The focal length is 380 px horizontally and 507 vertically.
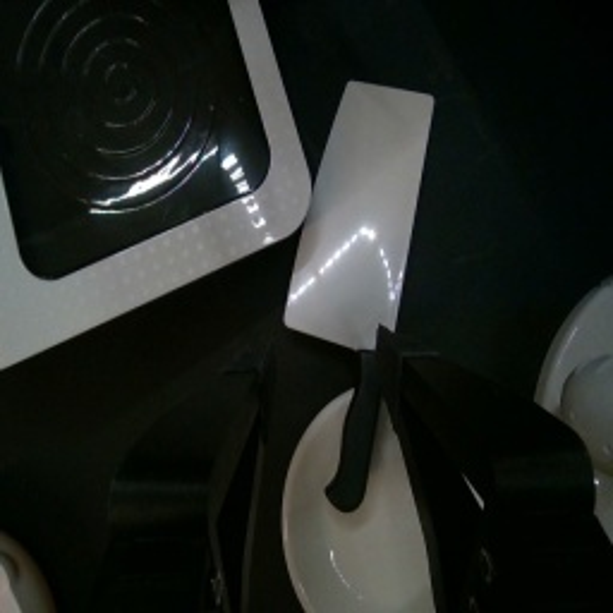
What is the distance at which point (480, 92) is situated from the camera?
186 millimetres

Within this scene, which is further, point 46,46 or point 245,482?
point 46,46

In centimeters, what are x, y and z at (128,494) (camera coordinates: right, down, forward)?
(-3.4, 2.7, 7.0)

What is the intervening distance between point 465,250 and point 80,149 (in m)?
0.189

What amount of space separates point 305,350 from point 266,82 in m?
0.094

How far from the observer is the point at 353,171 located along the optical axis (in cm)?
18.8

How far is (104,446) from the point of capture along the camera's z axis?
189 millimetres

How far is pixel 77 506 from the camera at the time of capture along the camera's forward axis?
18.8 centimetres

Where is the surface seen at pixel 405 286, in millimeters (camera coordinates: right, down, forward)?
(47, -7, 181)

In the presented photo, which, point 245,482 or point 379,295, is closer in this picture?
point 245,482

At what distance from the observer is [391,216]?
0.603 feet

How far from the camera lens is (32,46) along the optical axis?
18.2 cm

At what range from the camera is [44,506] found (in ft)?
0.622

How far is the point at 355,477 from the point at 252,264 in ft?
0.298

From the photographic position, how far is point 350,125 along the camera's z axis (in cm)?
19.0

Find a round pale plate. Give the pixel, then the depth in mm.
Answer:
[360, 539], 172 mm

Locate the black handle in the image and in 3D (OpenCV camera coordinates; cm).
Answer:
[367,434], at (2.7, 4.4, 17.0)

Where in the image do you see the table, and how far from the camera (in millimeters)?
(513, 219), 179 millimeters

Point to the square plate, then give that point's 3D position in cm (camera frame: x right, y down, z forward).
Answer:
(171, 252), at (-6.1, -1.7, 16.6)

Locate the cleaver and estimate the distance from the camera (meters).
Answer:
(360, 204), 0.186 meters

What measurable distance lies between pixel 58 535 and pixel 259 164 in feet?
0.561
